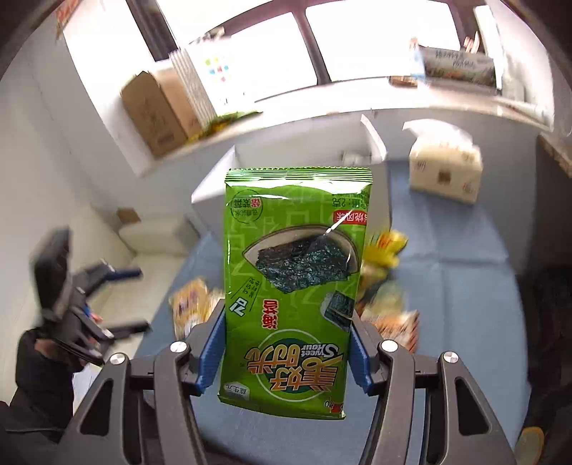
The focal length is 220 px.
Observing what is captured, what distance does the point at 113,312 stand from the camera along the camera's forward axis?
833mm

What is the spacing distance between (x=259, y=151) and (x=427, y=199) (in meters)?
0.357

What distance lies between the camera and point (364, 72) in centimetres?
68.9

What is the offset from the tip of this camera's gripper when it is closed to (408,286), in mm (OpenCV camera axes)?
(155, 12, 108)

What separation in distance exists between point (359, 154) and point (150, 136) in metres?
0.864

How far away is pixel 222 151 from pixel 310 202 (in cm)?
58.4

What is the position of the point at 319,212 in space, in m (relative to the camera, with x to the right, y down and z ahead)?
(0.016, -0.015, 0.091)

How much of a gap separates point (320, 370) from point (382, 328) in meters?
0.142

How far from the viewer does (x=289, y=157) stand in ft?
1.489

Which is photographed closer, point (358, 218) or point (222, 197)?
point (358, 218)

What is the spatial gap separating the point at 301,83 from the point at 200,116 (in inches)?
19.44

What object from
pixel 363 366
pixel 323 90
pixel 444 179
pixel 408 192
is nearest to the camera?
pixel 363 366

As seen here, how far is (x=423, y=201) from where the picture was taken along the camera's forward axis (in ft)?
1.040

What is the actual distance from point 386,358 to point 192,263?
0.409m

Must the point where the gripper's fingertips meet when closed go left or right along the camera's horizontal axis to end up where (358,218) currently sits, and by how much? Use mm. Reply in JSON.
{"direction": "right", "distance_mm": 31}

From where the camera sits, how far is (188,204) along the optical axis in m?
0.818

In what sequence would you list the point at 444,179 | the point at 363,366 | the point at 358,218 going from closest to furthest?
the point at 363,366 < the point at 358,218 < the point at 444,179

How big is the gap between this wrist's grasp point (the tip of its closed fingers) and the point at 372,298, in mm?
147

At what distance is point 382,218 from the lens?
292 millimetres

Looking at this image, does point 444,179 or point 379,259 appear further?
point 444,179

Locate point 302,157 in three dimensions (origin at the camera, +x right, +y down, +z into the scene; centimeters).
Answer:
(4.6, -19.4, 44.8)

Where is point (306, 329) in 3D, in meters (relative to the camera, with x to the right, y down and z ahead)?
(0.011, 0.036, 0.092)

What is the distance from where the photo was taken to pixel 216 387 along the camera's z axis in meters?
0.230

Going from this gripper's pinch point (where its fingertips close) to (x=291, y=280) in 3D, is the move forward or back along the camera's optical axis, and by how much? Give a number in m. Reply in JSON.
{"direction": "back", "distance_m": 0.035}

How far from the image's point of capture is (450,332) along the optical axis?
0.178 m

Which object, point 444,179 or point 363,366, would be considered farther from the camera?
point 444,179

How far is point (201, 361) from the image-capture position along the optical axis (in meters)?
0.069
